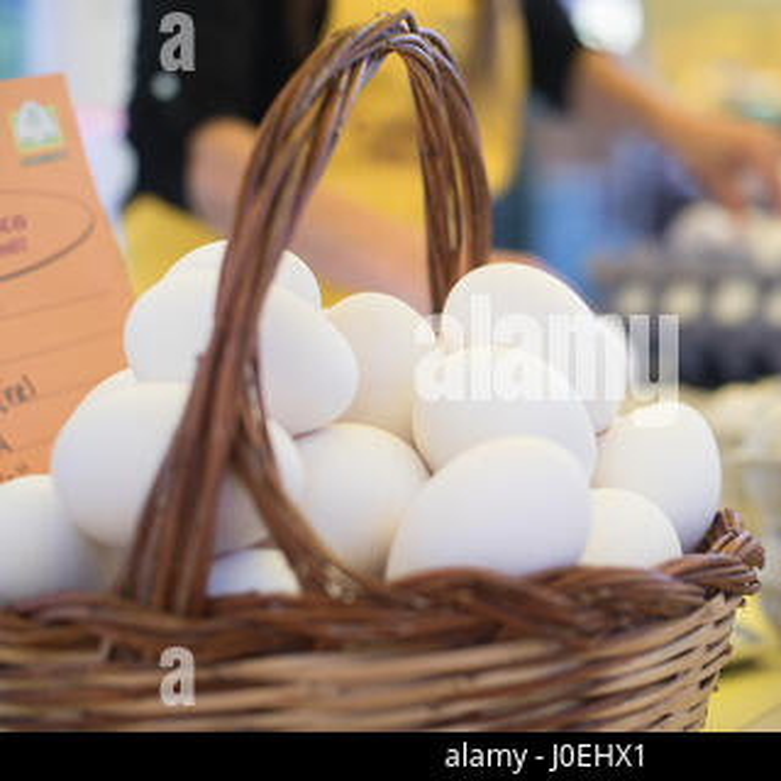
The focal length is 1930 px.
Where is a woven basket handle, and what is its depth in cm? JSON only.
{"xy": [245, 291], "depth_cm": 52.7}
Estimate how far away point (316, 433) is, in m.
0.593
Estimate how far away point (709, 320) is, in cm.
137.4
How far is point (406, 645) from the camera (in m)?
0.529
